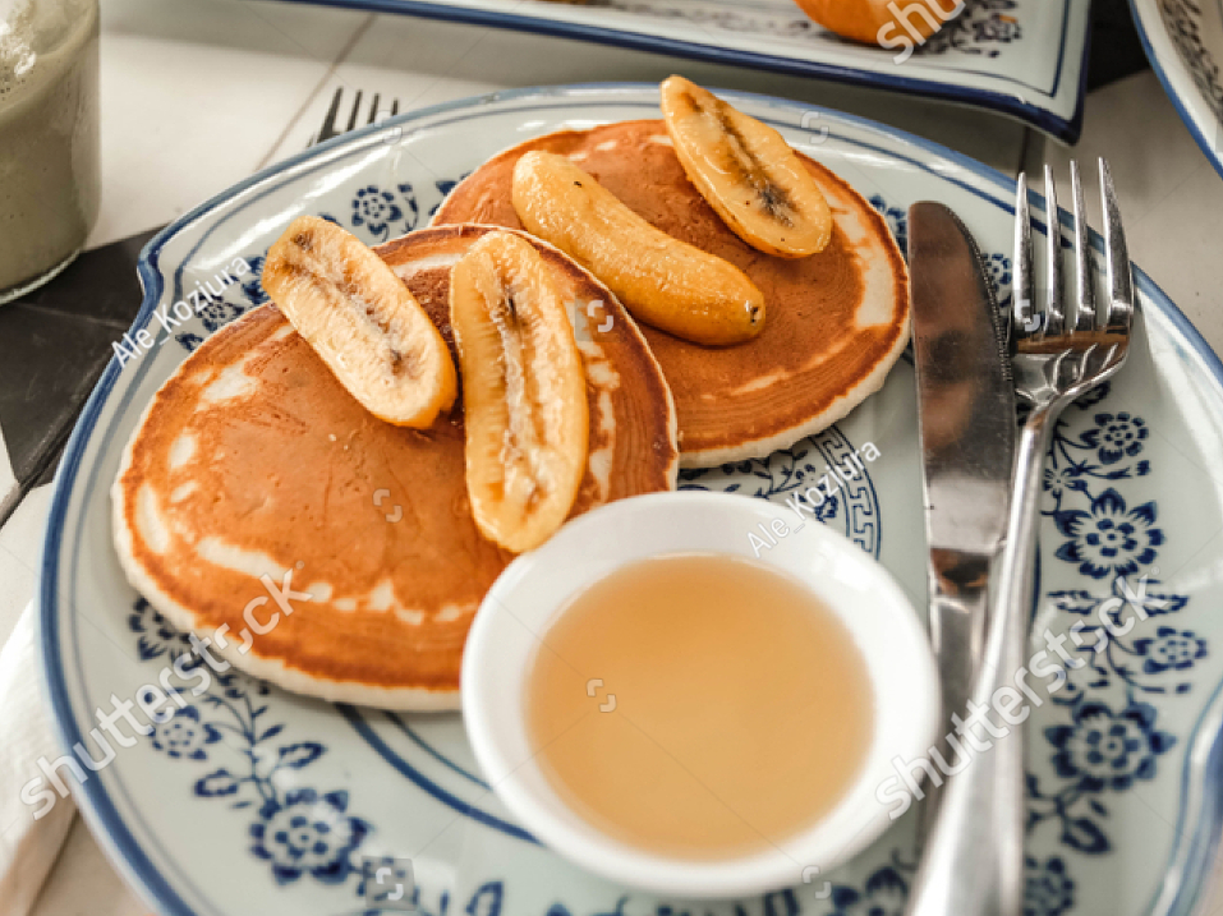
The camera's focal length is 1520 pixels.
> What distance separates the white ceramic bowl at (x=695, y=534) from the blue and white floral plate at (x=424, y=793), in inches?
3.0 in.
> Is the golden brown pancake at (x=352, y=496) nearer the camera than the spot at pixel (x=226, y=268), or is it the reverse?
The golden brown pancake at (x=352, y=496).
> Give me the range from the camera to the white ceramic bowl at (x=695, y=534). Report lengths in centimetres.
31.9 cm.
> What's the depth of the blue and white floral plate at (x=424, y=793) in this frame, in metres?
0.295 m.
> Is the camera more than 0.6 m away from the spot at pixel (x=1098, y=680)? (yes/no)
No.
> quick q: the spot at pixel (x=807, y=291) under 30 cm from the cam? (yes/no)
No.
